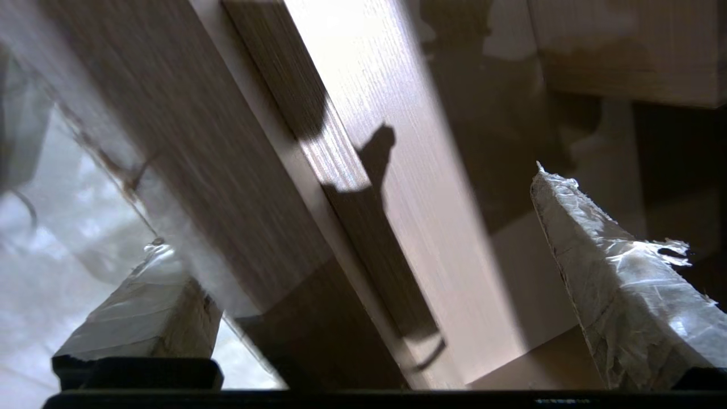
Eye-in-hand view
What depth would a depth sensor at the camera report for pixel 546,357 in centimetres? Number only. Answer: 36.2
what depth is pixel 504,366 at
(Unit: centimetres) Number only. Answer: 37.2
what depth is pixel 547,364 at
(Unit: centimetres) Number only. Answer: 35.4
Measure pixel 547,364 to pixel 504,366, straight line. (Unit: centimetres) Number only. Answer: 4.1
